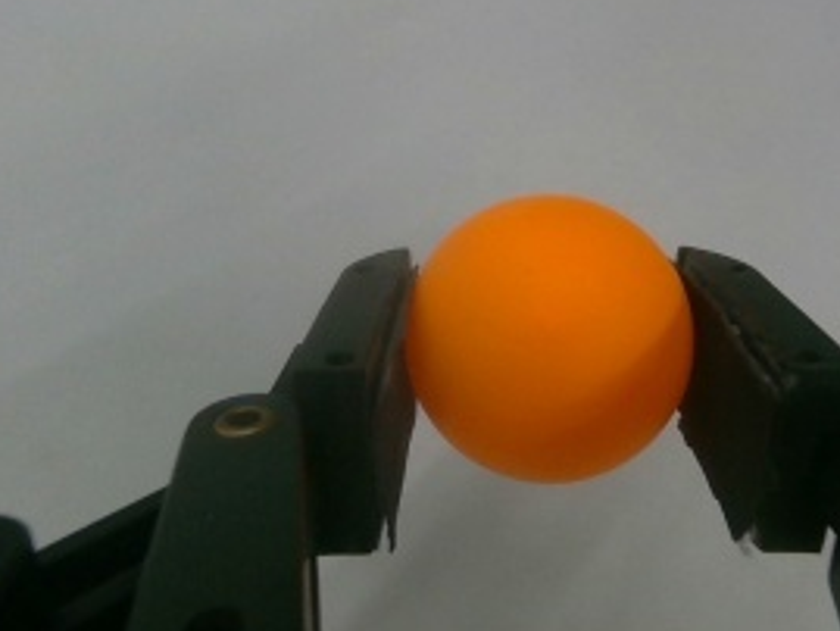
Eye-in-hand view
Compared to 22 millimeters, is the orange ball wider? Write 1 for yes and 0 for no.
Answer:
1
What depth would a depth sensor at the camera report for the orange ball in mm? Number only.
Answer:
70
